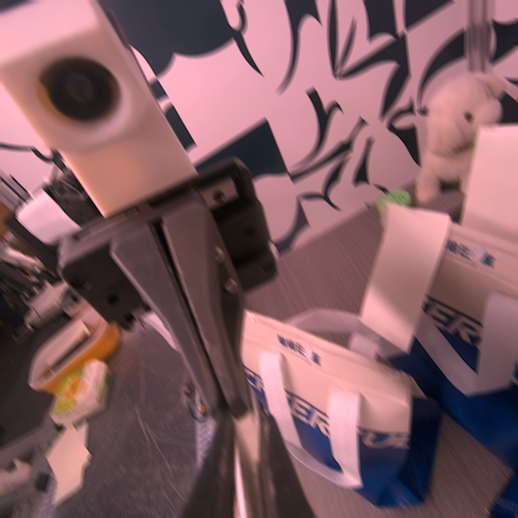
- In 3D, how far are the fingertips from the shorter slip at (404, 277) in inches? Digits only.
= 10.7
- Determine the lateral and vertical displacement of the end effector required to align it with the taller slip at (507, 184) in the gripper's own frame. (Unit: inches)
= 11.1 to the right, then 0.6 up
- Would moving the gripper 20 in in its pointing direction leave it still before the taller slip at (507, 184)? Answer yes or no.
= No
